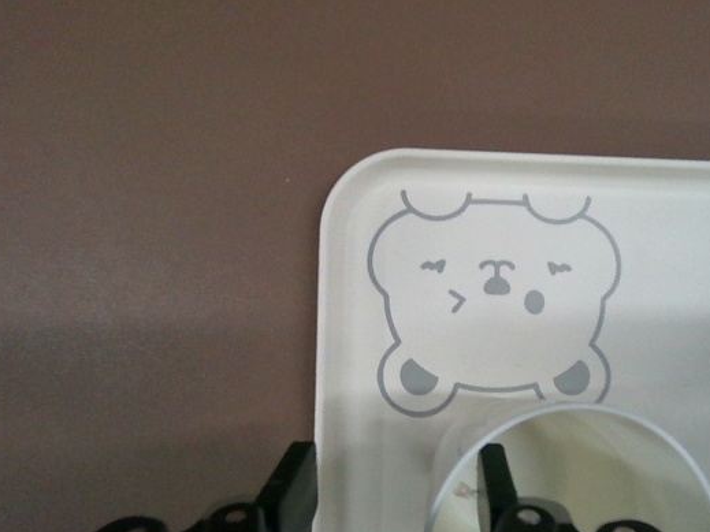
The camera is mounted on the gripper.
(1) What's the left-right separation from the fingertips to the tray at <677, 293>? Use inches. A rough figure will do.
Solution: From here, 4 in to the right.
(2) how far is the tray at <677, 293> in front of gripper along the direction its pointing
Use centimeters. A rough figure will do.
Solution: 6 cm ahead.
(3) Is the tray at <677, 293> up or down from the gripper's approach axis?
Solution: Move up.
